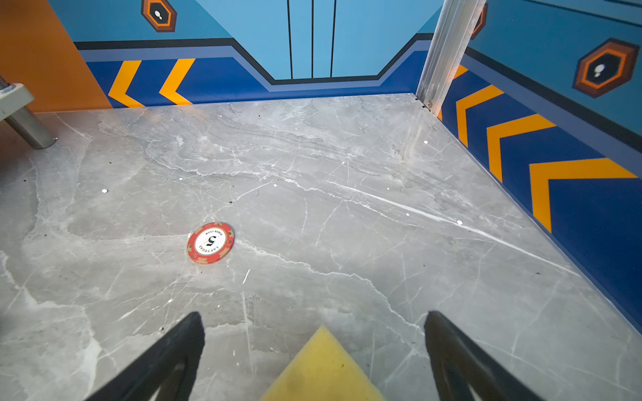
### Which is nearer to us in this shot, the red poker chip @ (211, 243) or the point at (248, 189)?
the red poker chip @ (211, 243)

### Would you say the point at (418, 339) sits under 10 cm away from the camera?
no

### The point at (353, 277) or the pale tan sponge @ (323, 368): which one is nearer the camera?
the pale tan sponge @ (323, 368)

